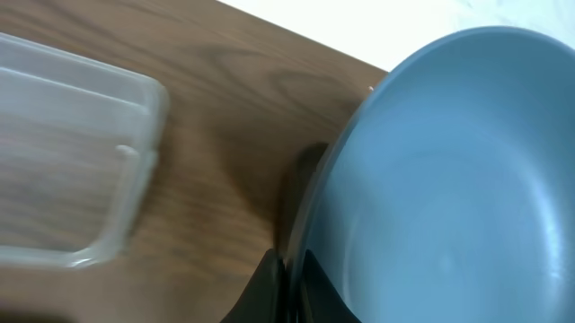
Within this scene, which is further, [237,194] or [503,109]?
[237,194]

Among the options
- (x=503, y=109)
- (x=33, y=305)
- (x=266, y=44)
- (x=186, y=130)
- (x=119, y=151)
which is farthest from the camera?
(x=266, y=44)

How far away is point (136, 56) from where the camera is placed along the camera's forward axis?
317 mm

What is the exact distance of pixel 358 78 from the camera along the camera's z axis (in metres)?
0.440

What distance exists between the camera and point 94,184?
9.98 inches

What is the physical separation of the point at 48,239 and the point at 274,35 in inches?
13.60

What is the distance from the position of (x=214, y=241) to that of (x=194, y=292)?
46 millimetres

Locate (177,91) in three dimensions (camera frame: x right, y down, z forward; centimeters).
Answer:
(-12.4, -7.8, 31.9)

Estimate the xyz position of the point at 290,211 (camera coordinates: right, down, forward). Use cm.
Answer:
(0.1, 5.2, 31.3)

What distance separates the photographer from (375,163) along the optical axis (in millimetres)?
120

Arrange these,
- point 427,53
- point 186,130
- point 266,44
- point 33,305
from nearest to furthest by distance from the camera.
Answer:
point 427,53, point 33,305, point 186,130, point 266,44

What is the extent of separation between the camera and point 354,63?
17.77 inches

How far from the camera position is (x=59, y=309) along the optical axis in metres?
0.214

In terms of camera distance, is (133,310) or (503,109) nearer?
(503,109)

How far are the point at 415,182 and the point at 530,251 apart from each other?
0.081 metres

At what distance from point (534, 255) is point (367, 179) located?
0.362 ft

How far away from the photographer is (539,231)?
15.2 centimetres

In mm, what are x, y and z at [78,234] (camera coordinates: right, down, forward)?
(-172, 59, 235)

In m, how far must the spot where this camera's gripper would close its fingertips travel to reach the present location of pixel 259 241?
0.200

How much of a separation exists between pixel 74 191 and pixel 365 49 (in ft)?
1.346

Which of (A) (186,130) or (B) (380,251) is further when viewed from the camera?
(A) (186,130)

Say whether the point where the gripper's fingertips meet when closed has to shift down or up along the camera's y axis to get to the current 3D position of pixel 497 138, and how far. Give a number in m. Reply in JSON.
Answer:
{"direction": "up", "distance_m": 0.045}

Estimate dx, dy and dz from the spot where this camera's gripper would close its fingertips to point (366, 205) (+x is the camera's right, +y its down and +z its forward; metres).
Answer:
(0.033, -0.016, 0.026)

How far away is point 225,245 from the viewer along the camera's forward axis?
27.5 centimetres

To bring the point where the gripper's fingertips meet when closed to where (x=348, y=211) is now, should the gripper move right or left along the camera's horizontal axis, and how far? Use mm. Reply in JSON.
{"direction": "right", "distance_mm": 24}

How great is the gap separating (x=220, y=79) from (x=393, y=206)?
0.917 ft

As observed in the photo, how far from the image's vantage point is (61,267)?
22.3 centimetres
